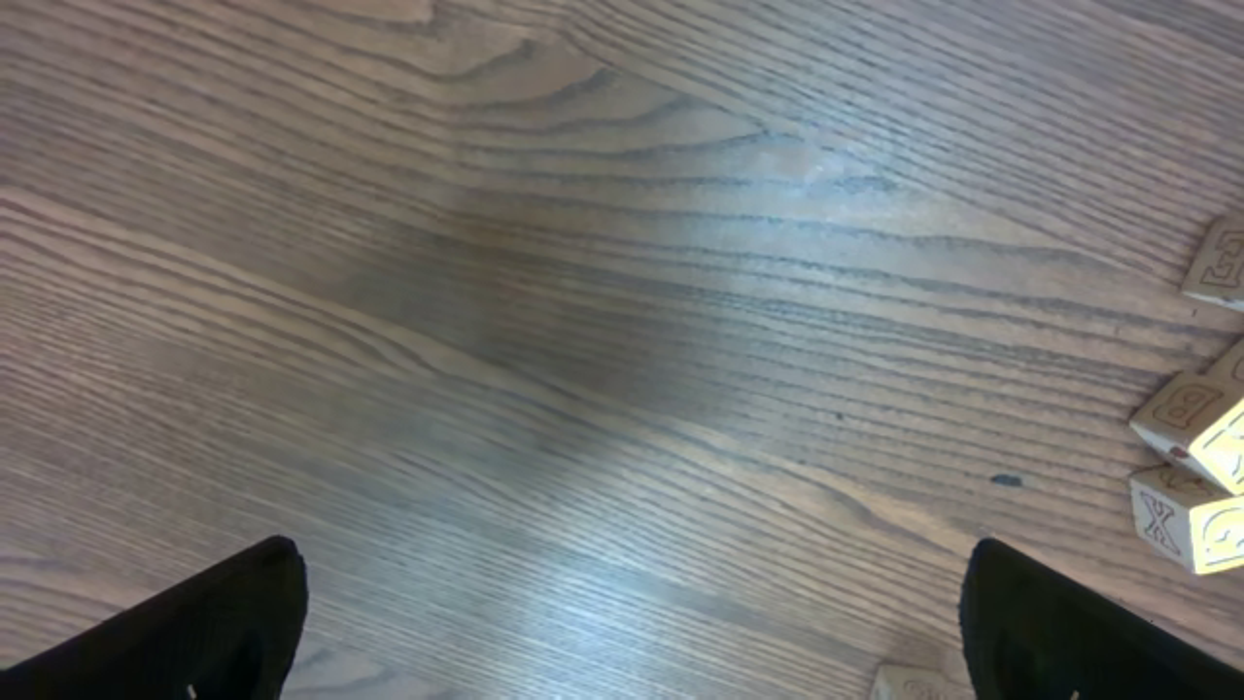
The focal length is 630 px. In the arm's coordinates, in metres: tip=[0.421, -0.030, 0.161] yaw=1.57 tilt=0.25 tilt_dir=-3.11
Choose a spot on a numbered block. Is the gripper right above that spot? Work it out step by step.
Numbered block: pixel (1211, 282)
Where the gripper would land: (626, 352)
Gap right in the picture ≈ 0.218 m
Gap up in the picture ≈ 0.032 m
Picture right, in the arm's axes = (cos(yaw), sin(yaw)) = (cos(1.57), sin(1.57)) = (0.001, 1.000)
Picture up, in the arm's axes = (-sin(yaw), cos(yaw)) = (-1.000, 0.001)
Move = gap right × picture right + gap up × picture up = 0.218 × (0.001, 1.000) + 0.032 × (-1.000, 0.001) = (-0.032, 0.218) m
New position = tip + move = (0.421, -0.030) + (-0.032, 0.218) = (0.389, 0.188) m
Length of the move = √((-0.032)² + 0.218²) = 0.220 m
Lined up (within 0.02 m)? 0.220 ≥ 0.02, so no
